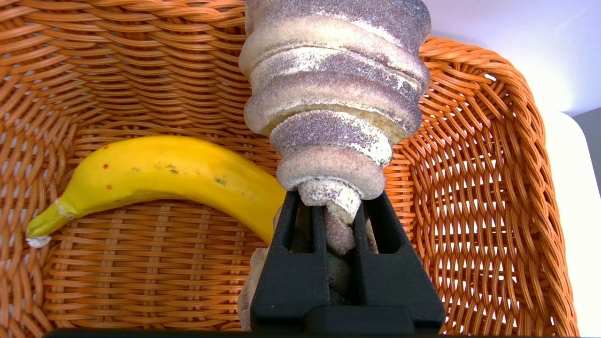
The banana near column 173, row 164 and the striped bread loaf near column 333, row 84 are 10.2 centimetres apart.
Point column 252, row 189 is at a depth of 15.7 centimetres.
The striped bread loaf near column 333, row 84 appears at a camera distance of 8.3 centimetres.
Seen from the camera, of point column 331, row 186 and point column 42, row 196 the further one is point column 42, row 196.
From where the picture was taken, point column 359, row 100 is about 8.4 centimetres away.
